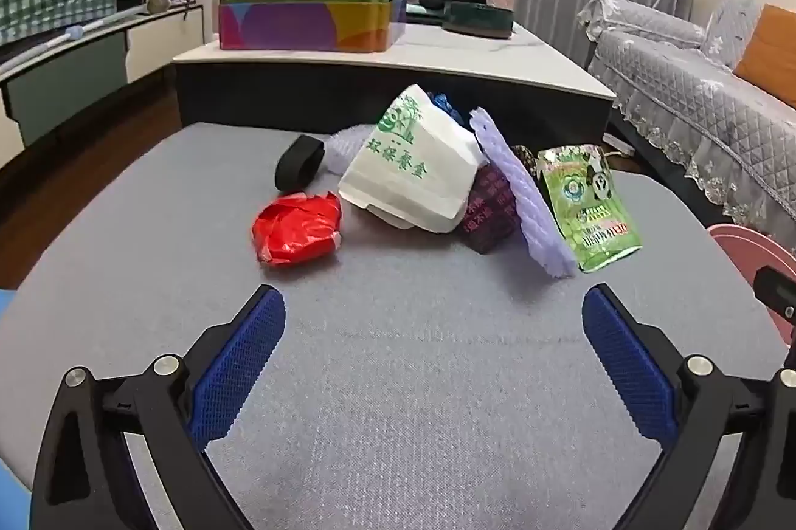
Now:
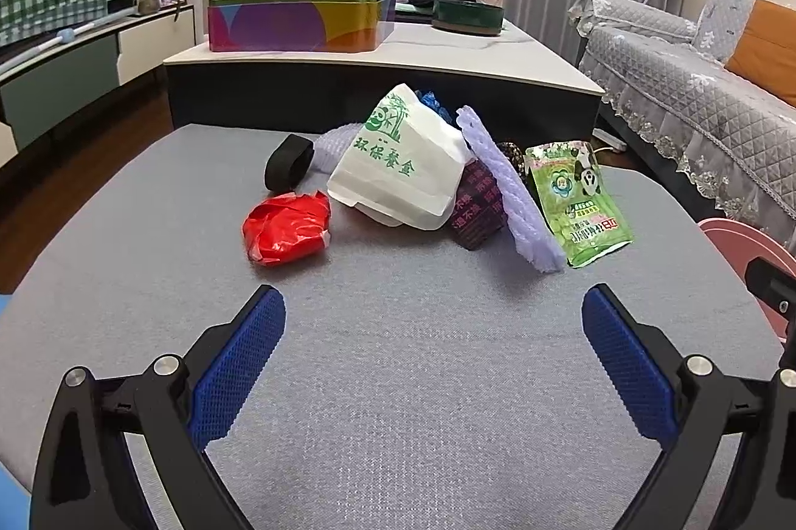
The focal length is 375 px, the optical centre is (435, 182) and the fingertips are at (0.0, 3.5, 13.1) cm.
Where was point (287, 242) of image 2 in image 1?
[297, 243]
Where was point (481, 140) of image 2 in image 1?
[494, 143]
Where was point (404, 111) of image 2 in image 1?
[417, 113]
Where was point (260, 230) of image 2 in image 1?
[270, 231]
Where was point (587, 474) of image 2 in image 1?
[593, 476]
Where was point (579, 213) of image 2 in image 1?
[590, 218]
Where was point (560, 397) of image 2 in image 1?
[569, 401]
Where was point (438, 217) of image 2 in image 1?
[450, 220]
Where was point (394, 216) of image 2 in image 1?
[406, 218]
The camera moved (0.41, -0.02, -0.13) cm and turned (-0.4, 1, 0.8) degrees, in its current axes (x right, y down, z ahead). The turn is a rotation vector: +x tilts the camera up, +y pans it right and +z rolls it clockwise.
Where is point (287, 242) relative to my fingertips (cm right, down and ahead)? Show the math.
Match in image 1: (297, 243)
Lens distortion: small
Corrected for the turn = (297, 243) rotated by (0.4, -1, -0.8) degrees = (291, 243)
Parallax in x = 291 - 287 = 4 px, too small to triangulate
Estimated depth: about 25.1 cm
Right of the camera: about -10.6 cm
Down from the camera: about 4.4 cm
From the fingertips = (right, down, depth) - fingertips = (-10.6, 4.4, 25.1) - (0.0, 3.5, 13.1) = (-10.6, 0.9, 12.0) cm
Between the fingers? no
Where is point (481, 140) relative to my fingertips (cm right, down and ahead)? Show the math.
Match in image 1: (494, 143)
Lens distortion: small
Corrected for the turn = (494, 143) rotated by (0.4, -1, -0.8) degrees = (487, 140)
Parallax in x = 487 - 481 = 6 px, too small to triangulate
Estimated depth: about 29.3 cm
Right of the camera = (x - centre x) * depth / focal length = (481 - 435) * 29.3 / 375 = 3.6 cm
Down from the camera = (y - centre y) * depth / focal length = (140 - 182) * 29.3 / 375 = -3.3 cm
From the fingertips = (right, down, depth) - fingertips = (3.6, -3.3, 29.3) - (0.0, 3.5, 13.1) = (3.6, -6.8, 16.2) cm
Between the fingers? no
